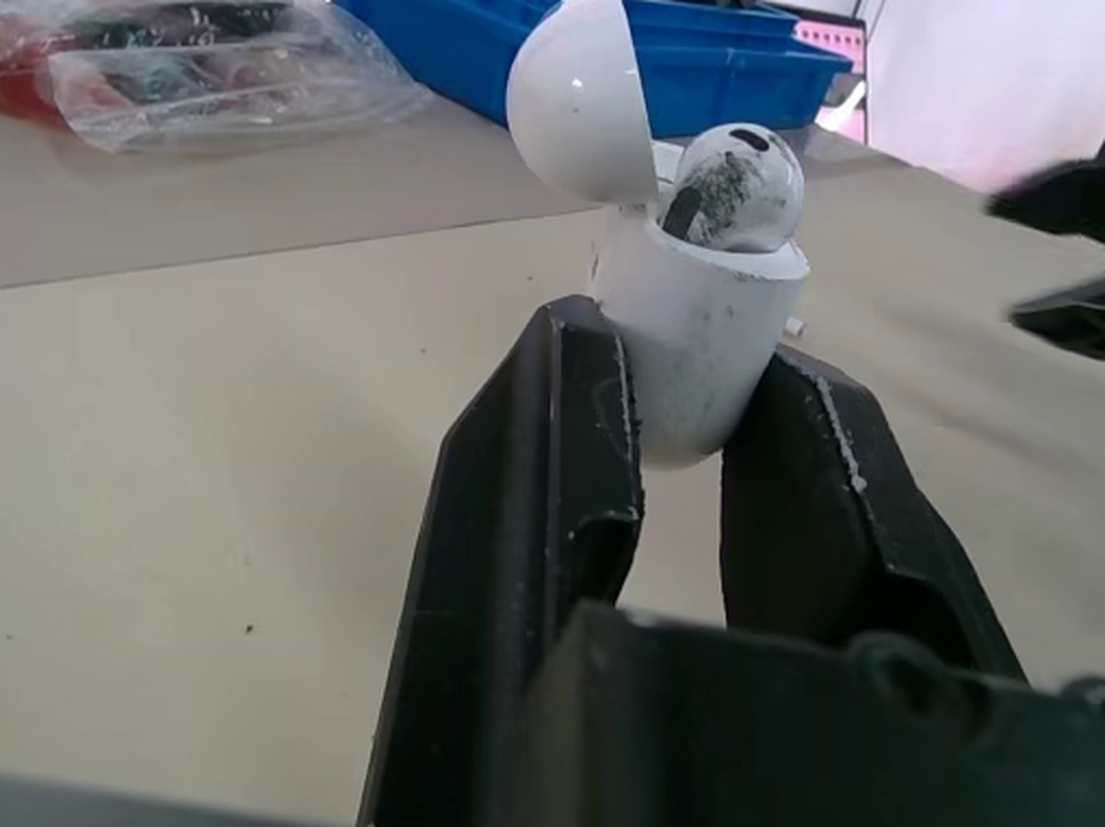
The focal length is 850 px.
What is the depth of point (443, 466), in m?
0.074
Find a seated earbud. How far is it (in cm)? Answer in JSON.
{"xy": [739, 189], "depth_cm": 8.3}
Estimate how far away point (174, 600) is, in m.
0.162
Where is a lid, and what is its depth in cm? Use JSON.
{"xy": [579, 87], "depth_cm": 7.7}
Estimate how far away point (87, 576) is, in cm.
16.2
